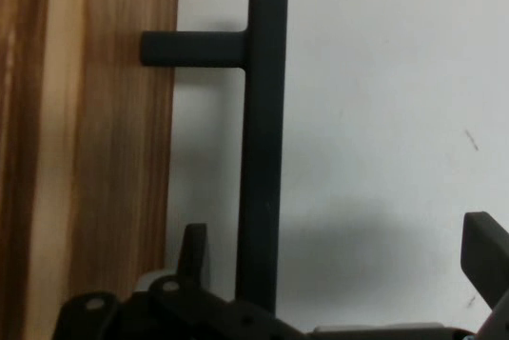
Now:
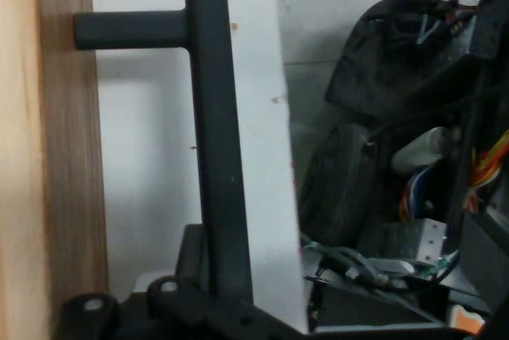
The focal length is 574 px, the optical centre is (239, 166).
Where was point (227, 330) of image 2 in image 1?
on the gripper
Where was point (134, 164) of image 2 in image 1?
out of view
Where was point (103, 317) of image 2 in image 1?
on the gripper
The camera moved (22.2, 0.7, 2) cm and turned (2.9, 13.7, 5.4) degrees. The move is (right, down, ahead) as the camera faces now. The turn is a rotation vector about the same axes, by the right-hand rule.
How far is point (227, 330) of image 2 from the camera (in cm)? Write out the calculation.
In image 1: it moves with the camera, so can't triangulate
Estimated depth ~ 11.0 cm
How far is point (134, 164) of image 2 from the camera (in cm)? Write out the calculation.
In image 1: out of view, so can't triangulate
Estimated depth ~ 26.7 cm
